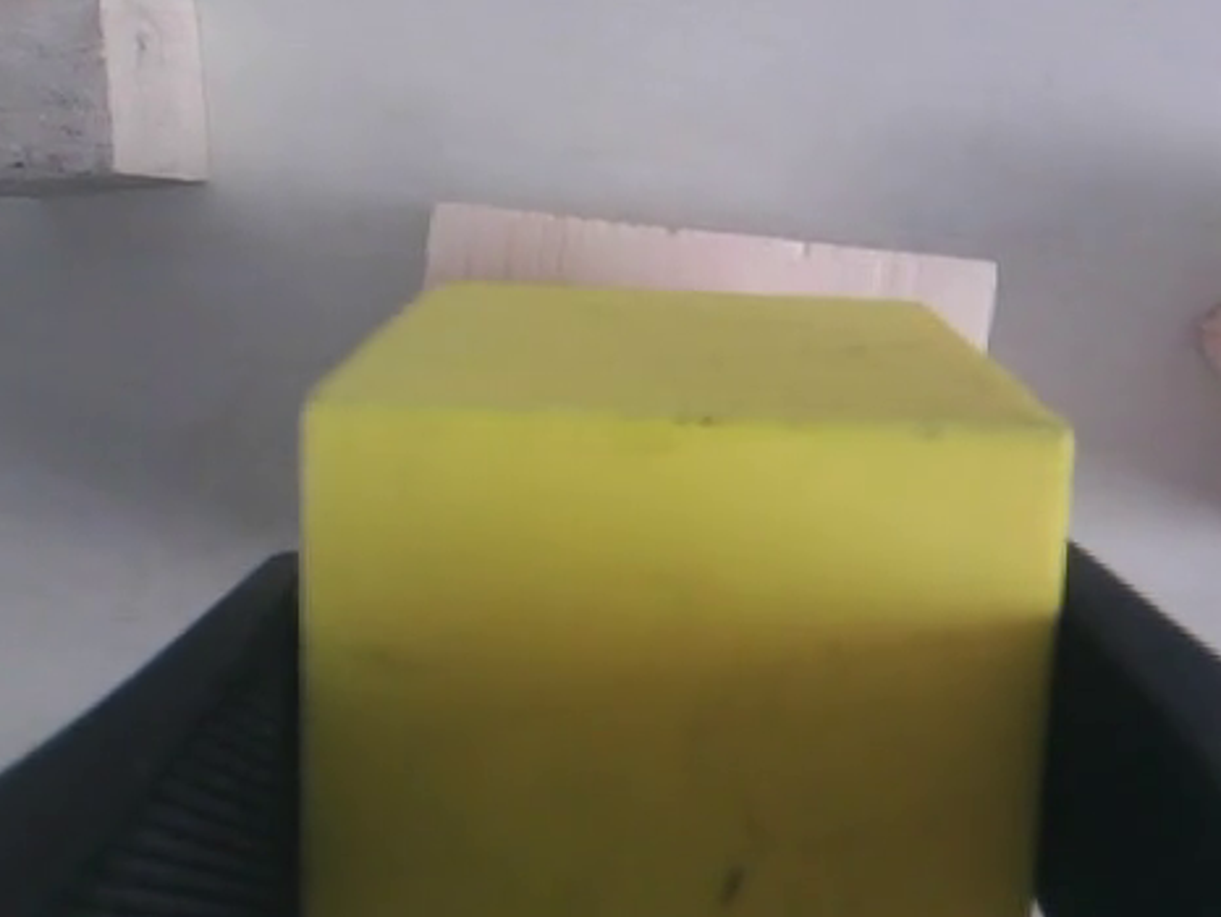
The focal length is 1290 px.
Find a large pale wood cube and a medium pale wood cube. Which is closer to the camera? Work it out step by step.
Large pale wood cube: pixel (45, 72), depth ≈ 22.8 cm
Medium pale wood cube: pixel (478, 242), depth ≈ 18.2 cm
Compare the depths: 18.2 < 22.8
Closer to the camera: medium pale wood cube
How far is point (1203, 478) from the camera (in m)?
0.253
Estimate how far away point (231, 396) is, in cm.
27.0
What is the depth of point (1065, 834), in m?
0.096
